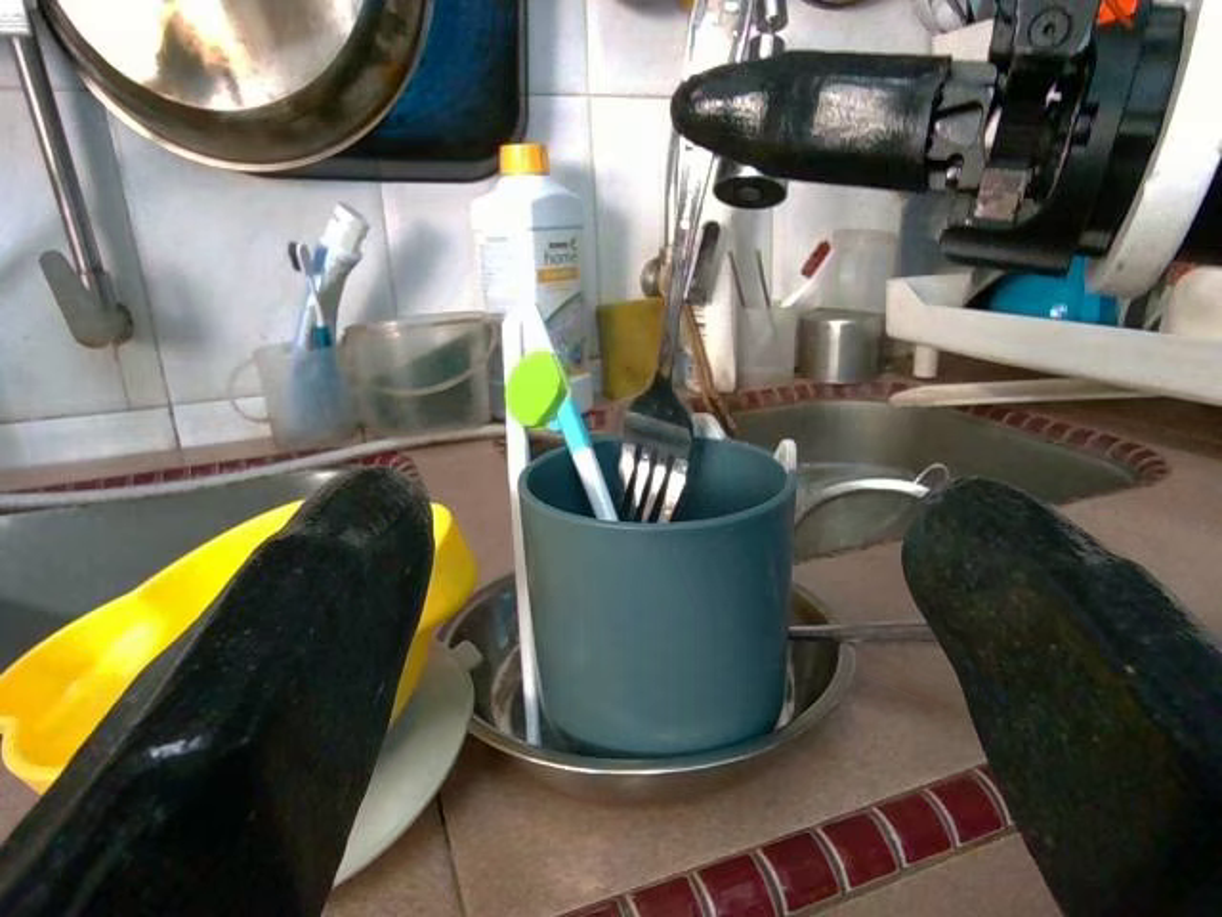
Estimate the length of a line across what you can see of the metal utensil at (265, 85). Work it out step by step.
Actual size ≈ 22.2 cm
Edge pixels: (86, 85), (403, 85)
Size in the image = 403 - 86 = 317 px
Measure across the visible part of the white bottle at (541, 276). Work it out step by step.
Actual size ≈ 8.4 cm
Edge pixels: (480, 281), (581, 273)
Size in the image = √((581 - 480)² + (281 - 273)²) = 101 px
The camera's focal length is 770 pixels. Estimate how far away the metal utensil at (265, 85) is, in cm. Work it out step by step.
Depth = focal length · actual size / size in the image = 770 · 22.2 / 317 = 53.9 cm
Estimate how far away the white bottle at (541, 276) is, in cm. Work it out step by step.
Depth = focal length · actual size / size in the image = 770 · 8.4 / 101 = 64.0 cm
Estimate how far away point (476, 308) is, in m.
0.701
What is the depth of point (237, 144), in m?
0.561
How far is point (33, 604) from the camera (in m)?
0.552
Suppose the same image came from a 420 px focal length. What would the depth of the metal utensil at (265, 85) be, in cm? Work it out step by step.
Depth = focal length · actual size / size in the image = 420 · 22.2 / 317 = 29.4 cm
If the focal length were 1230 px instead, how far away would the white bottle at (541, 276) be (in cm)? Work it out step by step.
Depth = focal length · actual size / size in the image = 1230 · 8.4 / 101 = 102.3 cm
